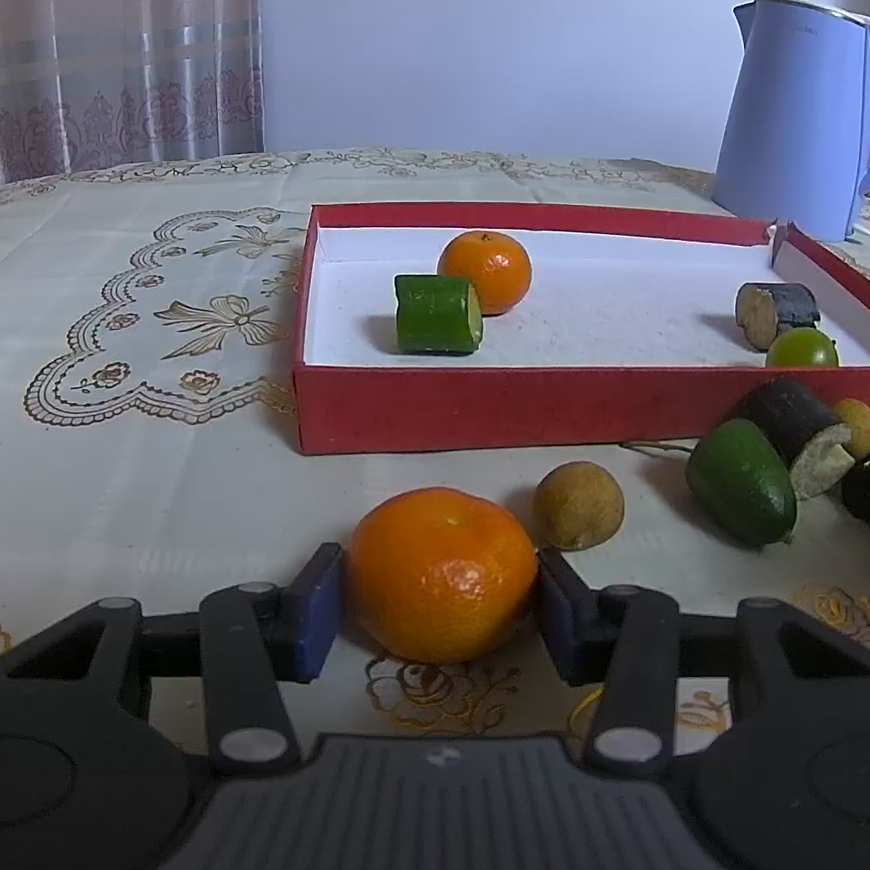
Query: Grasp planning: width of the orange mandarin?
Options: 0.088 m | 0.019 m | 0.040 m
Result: 0.040 m
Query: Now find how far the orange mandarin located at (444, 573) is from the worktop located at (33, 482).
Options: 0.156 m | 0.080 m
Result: 0.156 m
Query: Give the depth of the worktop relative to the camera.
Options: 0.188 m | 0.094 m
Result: 0.188 m
